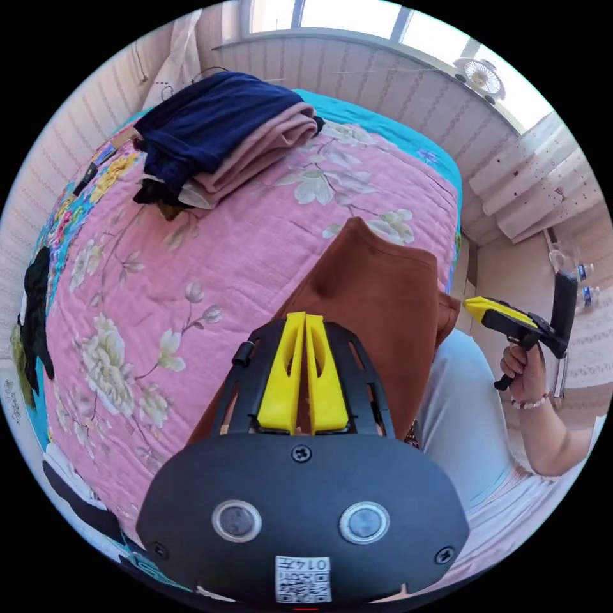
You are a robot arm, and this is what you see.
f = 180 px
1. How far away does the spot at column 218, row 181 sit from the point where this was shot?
The camera is 20.4cm from the spot at column 218, row 181.
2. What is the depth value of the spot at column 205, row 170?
Its depth is about 17.5cm.
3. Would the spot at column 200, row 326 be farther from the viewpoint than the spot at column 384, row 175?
No.
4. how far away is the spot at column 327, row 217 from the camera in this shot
About 25.0cm from the camera.
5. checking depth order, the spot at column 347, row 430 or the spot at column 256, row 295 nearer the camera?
The spot at column 347, row 430 is closer.
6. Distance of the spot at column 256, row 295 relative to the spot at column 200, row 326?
Best guess: 8.5cm.
